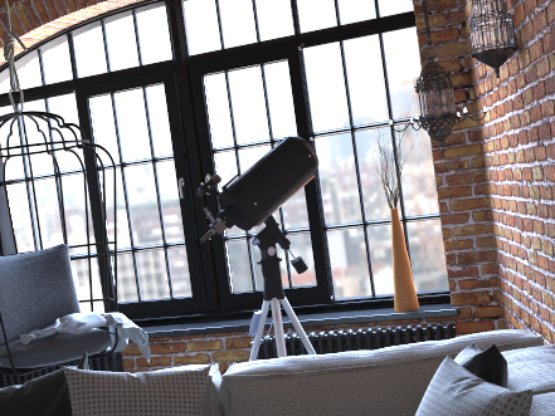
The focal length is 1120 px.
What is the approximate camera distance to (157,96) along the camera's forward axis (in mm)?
44489

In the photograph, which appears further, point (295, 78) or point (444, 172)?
point (295, 78)

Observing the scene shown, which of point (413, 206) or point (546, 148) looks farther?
point (413, 206)

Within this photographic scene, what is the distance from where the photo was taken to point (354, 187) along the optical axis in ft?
145

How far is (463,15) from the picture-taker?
5.61 metres

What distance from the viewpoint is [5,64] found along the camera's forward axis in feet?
22.4

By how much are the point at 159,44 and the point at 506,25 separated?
41.2 metres

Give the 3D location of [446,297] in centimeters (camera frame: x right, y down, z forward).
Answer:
(87, 47, 594)

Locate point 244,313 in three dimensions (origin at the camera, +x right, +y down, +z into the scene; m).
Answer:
(-0.19, 0.60, 6.36)

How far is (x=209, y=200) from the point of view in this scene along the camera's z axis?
6.45 meters

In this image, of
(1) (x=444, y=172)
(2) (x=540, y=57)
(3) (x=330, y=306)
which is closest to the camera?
(2) (x=540, y=57)

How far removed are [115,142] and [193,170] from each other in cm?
3854

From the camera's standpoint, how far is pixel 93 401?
11.1 ft

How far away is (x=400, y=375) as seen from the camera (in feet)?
11.7

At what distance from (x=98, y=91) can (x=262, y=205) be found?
199 cm

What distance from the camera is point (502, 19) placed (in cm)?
409

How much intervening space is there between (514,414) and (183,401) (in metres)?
1.25

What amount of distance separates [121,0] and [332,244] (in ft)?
126

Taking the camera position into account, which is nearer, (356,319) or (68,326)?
(68,326)

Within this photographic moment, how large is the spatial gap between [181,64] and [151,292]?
3860 cm

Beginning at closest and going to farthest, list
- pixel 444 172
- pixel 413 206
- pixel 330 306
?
1. pixel 444 172
2. pixel 330 306
3. pixel 413 206

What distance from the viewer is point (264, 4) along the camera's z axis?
44.3 metres

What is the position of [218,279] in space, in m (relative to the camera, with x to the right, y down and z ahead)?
(-0.34, 0.42, 6.46)
